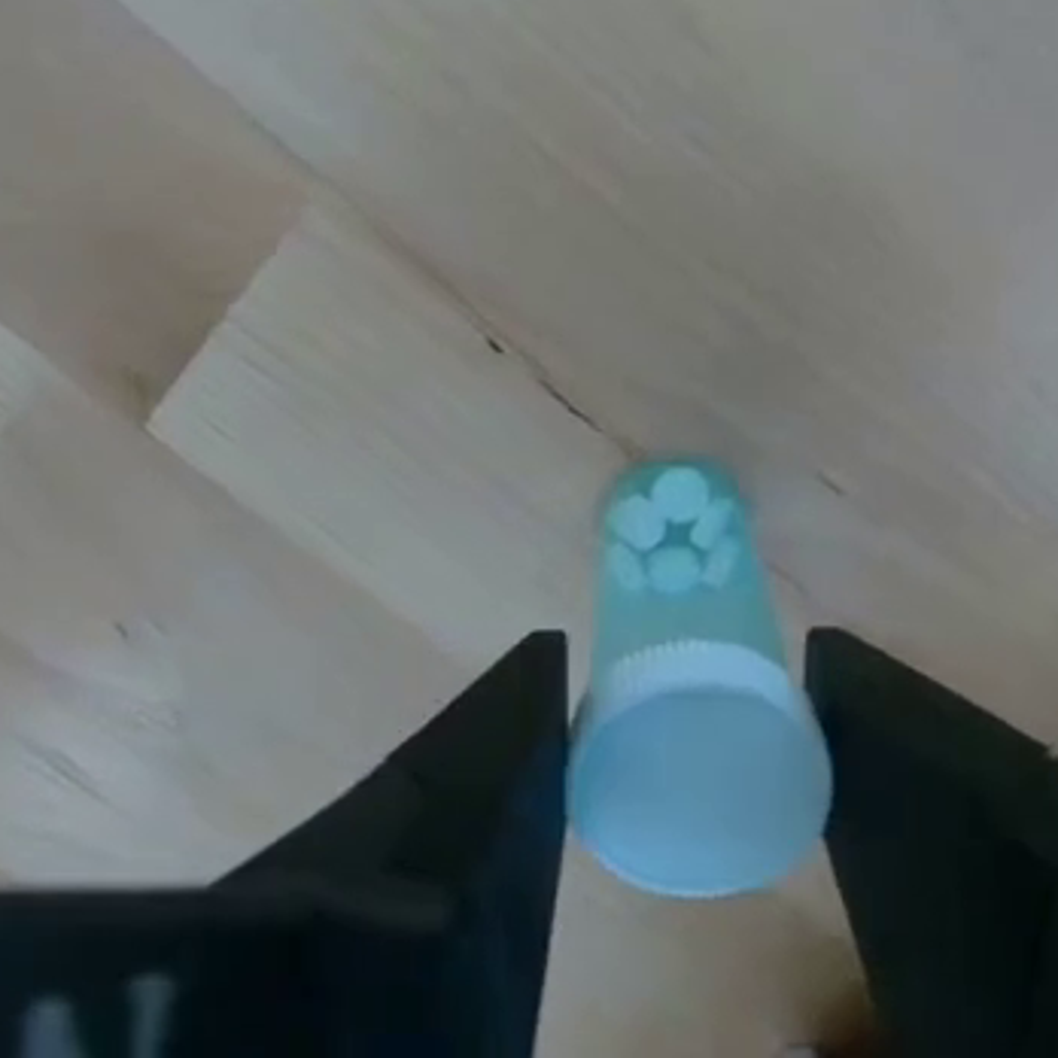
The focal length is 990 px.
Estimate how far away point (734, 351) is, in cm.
13.9
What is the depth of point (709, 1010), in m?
0.19
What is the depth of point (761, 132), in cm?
12.7
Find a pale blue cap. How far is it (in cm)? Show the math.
Location: (694, 740)
Edges: (700, 643), (700, 895)
Apparent size = 895 - 643 = 252 px
Physical size ≈ 2.4 cm
Distance = focal length · physical size / apparent size = 990 · 2.4 / 252 = 9.4 cm
